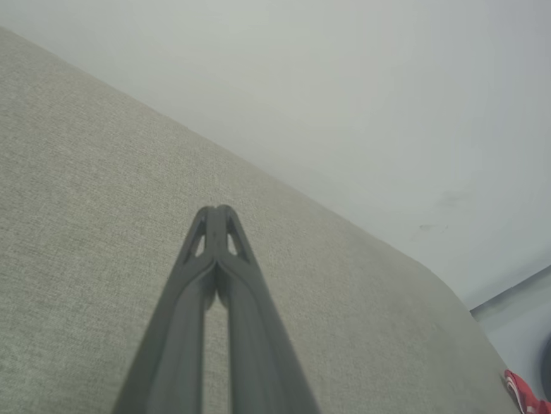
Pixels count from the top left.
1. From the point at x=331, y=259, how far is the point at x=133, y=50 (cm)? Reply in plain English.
My estimate is 48.7 centimeters.
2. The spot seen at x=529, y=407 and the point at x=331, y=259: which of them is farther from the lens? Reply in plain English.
The spot seen at x=529, y=407, I'd say.
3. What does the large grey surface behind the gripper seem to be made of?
It seems to be made of woven fabric.
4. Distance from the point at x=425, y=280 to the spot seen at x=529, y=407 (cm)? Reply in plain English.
Estimated: 21.4 centimeters.
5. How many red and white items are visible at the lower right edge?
Just one.
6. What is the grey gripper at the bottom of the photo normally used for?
It is used for grasping and holding objects.
